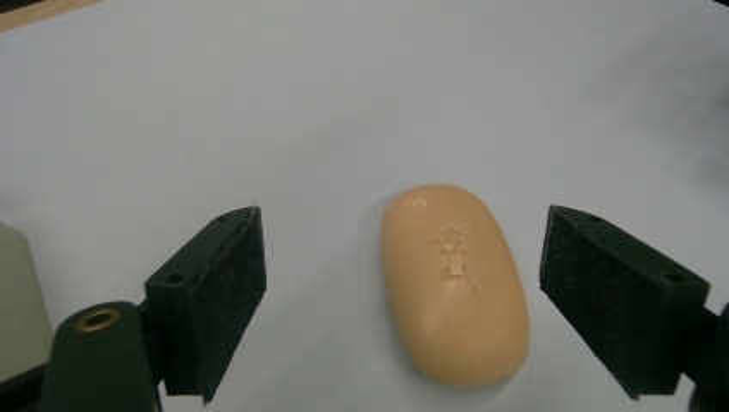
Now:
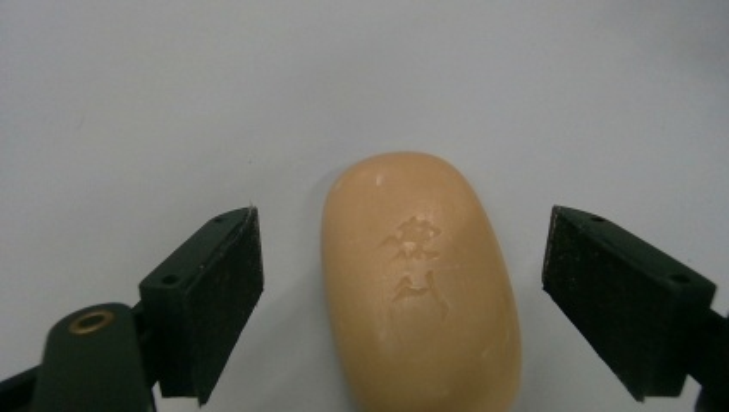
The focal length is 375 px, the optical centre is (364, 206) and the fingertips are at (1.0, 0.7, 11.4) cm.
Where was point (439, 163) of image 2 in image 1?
[465, 193]
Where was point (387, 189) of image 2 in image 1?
[431, 208]
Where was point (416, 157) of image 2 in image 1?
[449, 188]
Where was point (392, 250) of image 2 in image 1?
[437, 248]
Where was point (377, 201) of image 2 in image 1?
[424, 216]
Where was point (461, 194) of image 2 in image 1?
[483, 214]
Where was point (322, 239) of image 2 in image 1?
[382, 242]
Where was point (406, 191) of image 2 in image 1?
[444, 210]
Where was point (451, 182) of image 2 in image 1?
[475, 206]
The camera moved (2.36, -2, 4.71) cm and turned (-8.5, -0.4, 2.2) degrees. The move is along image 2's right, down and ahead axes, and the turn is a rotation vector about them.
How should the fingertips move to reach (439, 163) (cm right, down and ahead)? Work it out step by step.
Match in image 1: (465, 193)
Lens distortion: small
Corrected for the turn = (465, 193) rotated by (8.5, 0.4, -2.2) degrees = (468, 132)
Shift in y = 132 - 163 = -31 px
Pixels from centre = 132 - 206 = -74 px
Depth = (focal length * move down - pixels from centre * move ahead) / shift = (375 * (-2) - (-74) * 4.71) / (-31) = (-750 - (-348.54)) / (-31) = -401.46 / (-31) = 13.0 cm
Right of the camera = (x - centre x) * depth / focal length = (439 - 364) * 13.0 / 375 = 2.6 cm
Down from the camera = (y - centre y) * depth / focal length = (163 - 206) * 13.0 / 375 = -1.5 cm
Offset = (right, down, depth) - fingertips = (2.6, -1.5, 13.0) - (1.0, 0.7, 11.4) = (1.6, -2.2, 1.6) cm
Between the fingers? no
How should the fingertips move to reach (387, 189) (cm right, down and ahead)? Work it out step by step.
Match in image 1: (431, 208)
Lens distortion: small
Corrected for the turn = (431, 208) rotated by (8.5, 0.4, -2.2) degrees = (433, 149)
Shift in x = 433 - 387 = 46 px
Pixels from centre = 433 - 364 = 69 px
Depth = (focal length * move right - pixels from centre * move ahead) / shift = (375 * 2.36 - 69 * 4.71) / 46 = (885 - 324.99) / 46 = 560.01 / 46 = 12.2 cm
Right of the camera = (x - centre x) * depth / focal length = (387 - 364) * 12.2 / 375 = 0.7 cm
Down from the camera = (y - centre y) * depth / focal length = (189 - 206) * 12.2 / 375 = -0.6 cm
Offset = (right, down, depth) - fingertips = (0.7, -0.6, 12.2) - (1.0, 0.7, 11.4) = (-0.3, -1.3, 0.8) cm
Between the fingers? maybe
